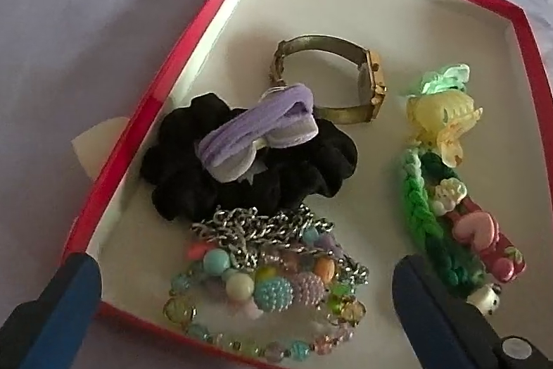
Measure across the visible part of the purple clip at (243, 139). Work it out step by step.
Actual span ≈ 4.9 cm
Opposite edges: (201, 162), (313, 102)
Span in the image = √((313 - 201)² + (162 - 102)²) = 127 px
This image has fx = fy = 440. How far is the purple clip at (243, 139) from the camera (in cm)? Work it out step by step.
Depth = focal length × actual span / span in the image = 440 × 4.9 / 127 = 17.0 cm
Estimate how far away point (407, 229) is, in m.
0.186
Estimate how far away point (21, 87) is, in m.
0.189
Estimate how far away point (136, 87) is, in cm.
20.3
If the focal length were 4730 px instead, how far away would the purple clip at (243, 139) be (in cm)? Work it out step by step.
Depth = focal length × actual span / span in the image = 4730 × 4.9 / 127 = 182.5 cm
